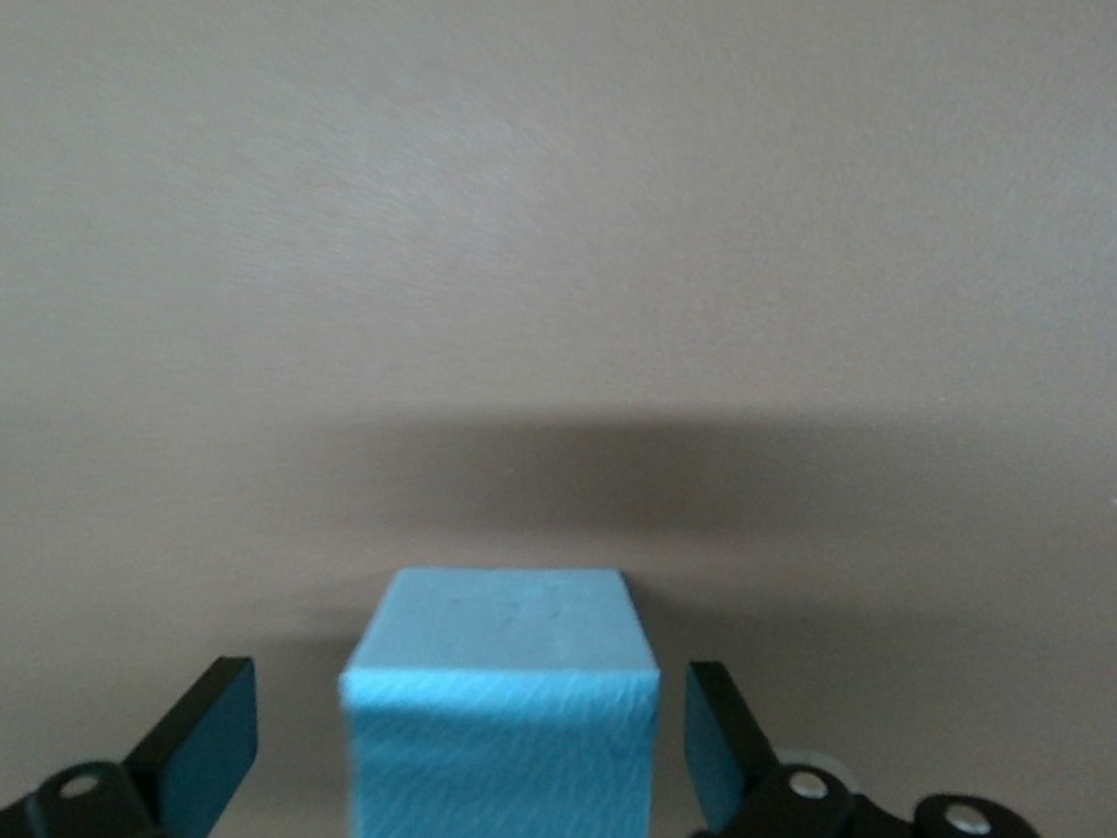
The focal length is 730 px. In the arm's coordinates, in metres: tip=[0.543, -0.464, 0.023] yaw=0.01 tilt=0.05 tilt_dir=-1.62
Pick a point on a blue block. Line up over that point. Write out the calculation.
Blue block: at (499, 703)
Going straight down, the gripper lands at: (473, 675)
Gap right in the image ≈ 0.007 m
Gap up in the image ≈ 0.012 m (measured in the arm's xy plane; from this camera angle, the point appears below the landing spot)
Image right, in the arm's axes = (cos(yaw), sin(yaw)) = (cos(0.01), sin(0.01)) = (1.000, 0.010)
Image up, in the arm's axes = (-sin(yaw), cos(yaw)) = (-0.010, 1.000)
Move = gap right × image right + gap up × image up = 0.007 × (1.000, 0.010) + 0.012 × (-0.010, 1.000) = (0.007, 0.012) m
Target = tip + move = (0.543, -0.464) + (0.007, 0.012) = (0.550, -0.452) m
Length of the move = √(0.007² + 0.012²) = 0.014 m
Already lined up (within 0.02 m)? 0.014 < 0.02, so yes
